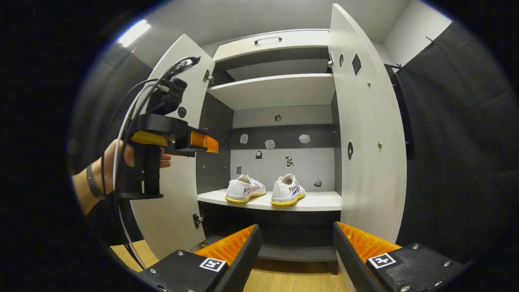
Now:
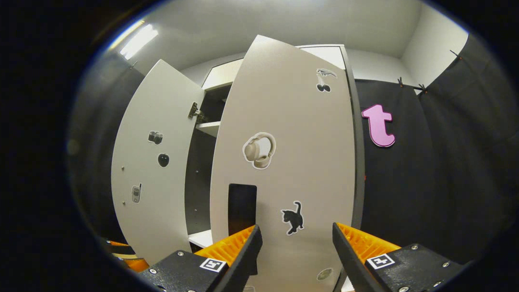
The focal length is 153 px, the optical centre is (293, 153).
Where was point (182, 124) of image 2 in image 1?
[198, 85]
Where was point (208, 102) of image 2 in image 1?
[216, 70]
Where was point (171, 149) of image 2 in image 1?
[188, 105]
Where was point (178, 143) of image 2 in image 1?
[194, 101]
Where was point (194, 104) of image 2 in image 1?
[207, 71]
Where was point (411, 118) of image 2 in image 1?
hidden
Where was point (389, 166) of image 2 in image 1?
hidden
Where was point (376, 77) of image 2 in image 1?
hidden
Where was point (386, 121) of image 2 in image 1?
hidden
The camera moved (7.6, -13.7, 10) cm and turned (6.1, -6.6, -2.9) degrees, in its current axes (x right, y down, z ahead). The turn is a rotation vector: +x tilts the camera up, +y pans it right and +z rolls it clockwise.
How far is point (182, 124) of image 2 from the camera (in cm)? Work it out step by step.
Same point in image 1: (198, 85)
Lens distortion: too large to triangulate
Depth ≈ 38.3 cm
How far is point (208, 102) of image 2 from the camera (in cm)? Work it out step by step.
Same point in image 1: (216, 70)
Lens distortion: too large to triangulate
Depth ≈ 49.0 cm
